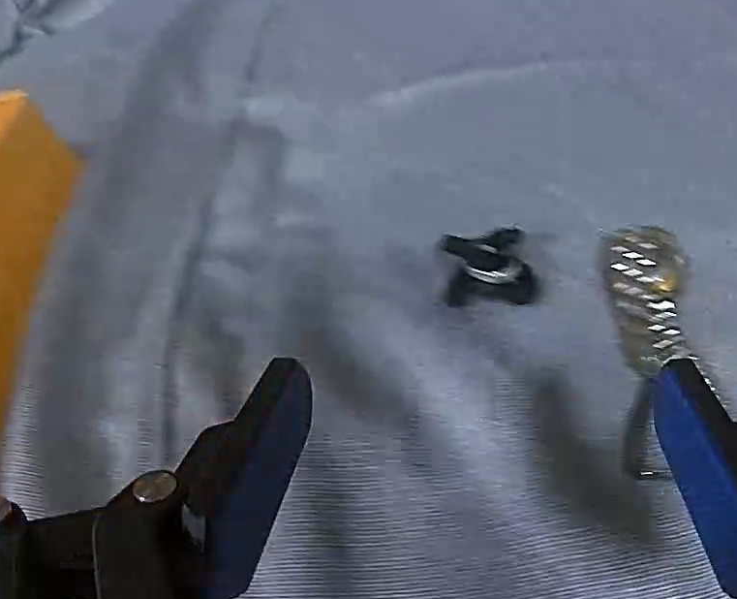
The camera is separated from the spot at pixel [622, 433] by 0.159 m.
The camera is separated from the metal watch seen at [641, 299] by 0.180 m.
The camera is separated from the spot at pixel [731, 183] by 0.195 m.
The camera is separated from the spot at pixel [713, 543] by 0.074 m.
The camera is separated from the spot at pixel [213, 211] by 0.256 m.
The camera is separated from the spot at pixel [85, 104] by 0.326 m.
